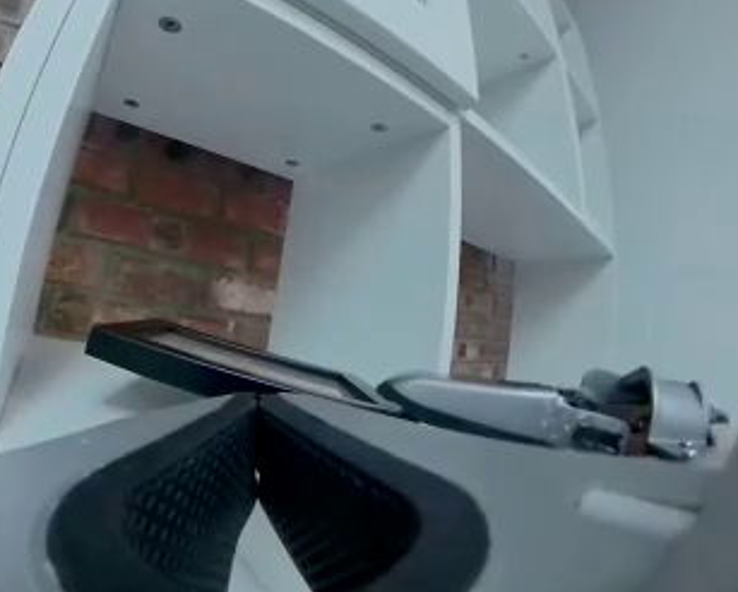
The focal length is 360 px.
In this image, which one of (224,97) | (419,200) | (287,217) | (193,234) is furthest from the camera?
(287,217)

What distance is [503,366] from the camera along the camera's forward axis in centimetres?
107.8

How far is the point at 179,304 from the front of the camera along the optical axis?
0.413 metres

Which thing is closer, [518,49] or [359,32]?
[359,32]

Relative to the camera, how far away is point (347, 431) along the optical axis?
9.2 cm

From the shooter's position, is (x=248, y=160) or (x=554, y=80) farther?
(x=554, y=80)

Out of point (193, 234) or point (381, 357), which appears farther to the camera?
point (193, 234)

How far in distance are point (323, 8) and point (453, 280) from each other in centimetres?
20.7

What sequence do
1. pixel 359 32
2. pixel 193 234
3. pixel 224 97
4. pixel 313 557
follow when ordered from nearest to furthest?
pixel 313 557, pixel 359 32, pixel 224 97, pixel 193 234

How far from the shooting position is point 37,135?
0.282 ft

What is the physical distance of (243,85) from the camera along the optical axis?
228mm

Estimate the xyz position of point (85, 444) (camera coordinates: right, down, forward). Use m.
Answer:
(-0.061, 0.037, 0.065)

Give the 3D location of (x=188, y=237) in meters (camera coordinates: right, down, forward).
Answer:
(-0.225, -0.070, 0.414)

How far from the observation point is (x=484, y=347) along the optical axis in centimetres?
98.7

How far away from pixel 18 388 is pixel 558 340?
0.956 metres

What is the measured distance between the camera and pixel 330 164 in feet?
1.223

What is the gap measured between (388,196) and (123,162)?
1.030 ft

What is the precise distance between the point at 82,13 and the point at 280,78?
0.148m

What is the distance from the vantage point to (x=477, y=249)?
94.1cm

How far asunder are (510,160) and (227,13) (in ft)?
1.043

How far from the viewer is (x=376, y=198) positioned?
331 mm

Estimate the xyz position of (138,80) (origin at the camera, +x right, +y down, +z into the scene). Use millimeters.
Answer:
(-174, -167, 210)

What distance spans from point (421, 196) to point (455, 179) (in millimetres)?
30
